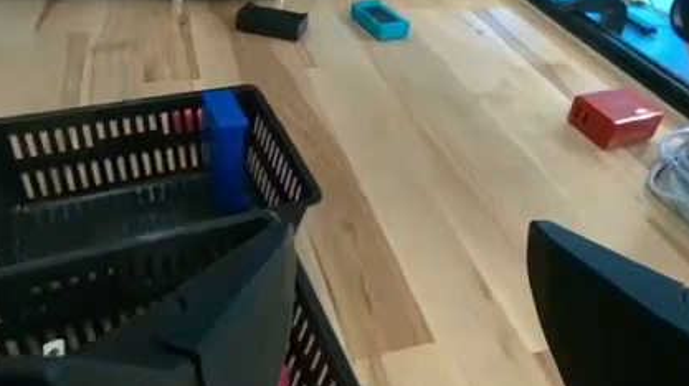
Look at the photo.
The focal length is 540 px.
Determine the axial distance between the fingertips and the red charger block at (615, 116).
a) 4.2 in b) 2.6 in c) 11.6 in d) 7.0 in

c

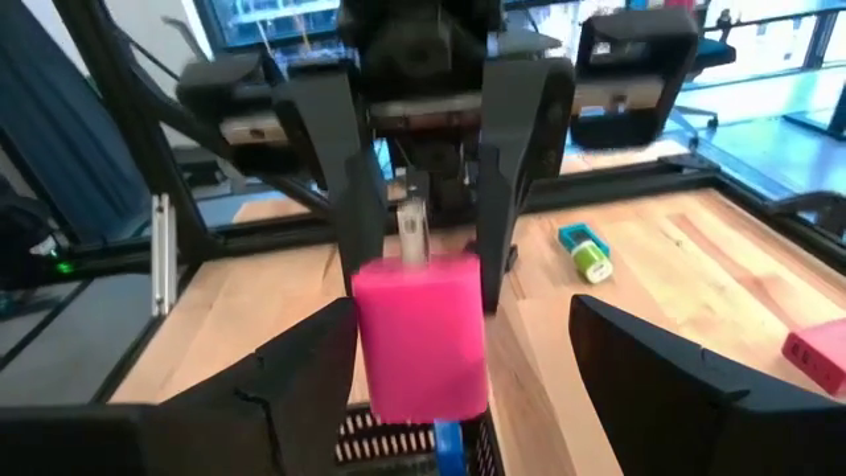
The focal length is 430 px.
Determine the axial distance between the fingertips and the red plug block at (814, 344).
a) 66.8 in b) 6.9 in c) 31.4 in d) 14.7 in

b

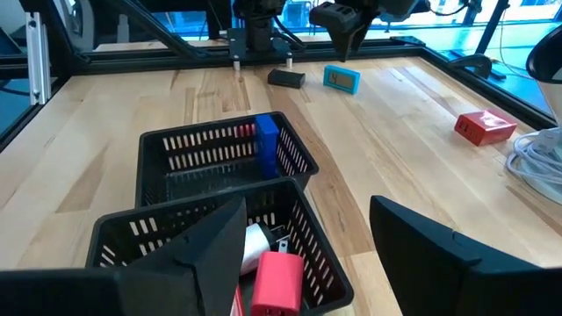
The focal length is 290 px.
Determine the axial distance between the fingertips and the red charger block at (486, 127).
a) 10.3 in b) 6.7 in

a

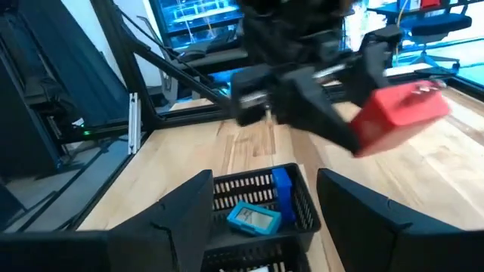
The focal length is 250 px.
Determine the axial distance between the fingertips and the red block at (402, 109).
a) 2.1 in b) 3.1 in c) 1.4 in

a

